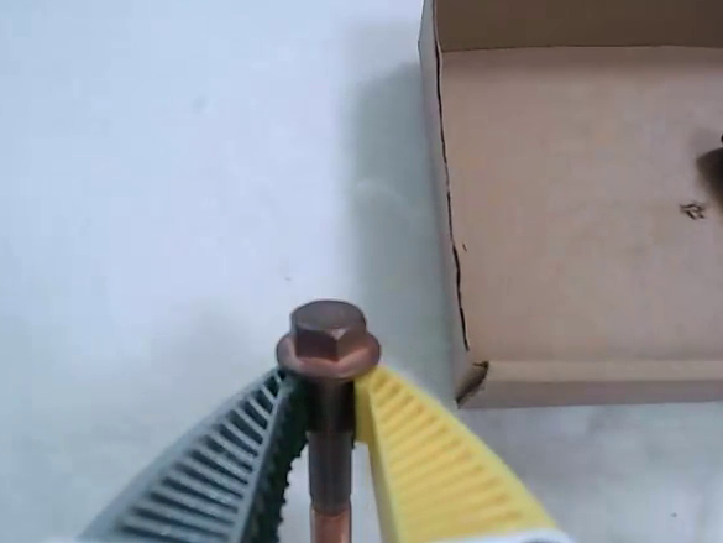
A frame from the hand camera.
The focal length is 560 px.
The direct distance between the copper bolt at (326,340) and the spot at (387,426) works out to 2.1 cm.
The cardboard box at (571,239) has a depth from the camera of 20.4 cm.
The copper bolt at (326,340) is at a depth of 11.3 cm.
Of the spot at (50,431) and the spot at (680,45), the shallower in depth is the spot at (50,431).
